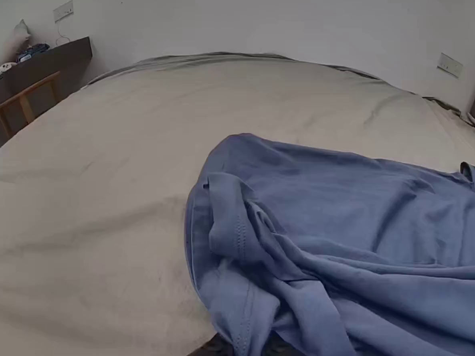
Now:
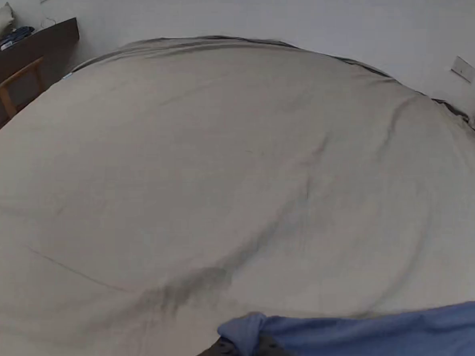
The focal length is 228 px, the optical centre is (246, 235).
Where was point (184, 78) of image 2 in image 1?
[192, 83]
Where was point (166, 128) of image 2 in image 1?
[179, 113]
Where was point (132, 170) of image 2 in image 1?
[151, 139]
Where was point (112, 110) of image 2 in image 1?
[131, 106]
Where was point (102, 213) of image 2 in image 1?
[125, 165]
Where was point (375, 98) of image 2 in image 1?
[363, 93]
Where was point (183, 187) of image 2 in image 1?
[194, 146]
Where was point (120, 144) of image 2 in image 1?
[139, 125]
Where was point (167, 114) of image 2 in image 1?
[179, 106]
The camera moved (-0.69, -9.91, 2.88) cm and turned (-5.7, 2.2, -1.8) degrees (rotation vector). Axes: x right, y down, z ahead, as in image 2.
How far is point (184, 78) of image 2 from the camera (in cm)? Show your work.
Same point in image 1: (192, 83)
Lens distortion: too large to triangulate
Depth: about 44.6 cm
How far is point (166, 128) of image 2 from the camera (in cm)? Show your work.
Same point in image 1: (179, 113)
Lens distortion: too large to triangulate
Depth: about 31.7 cm
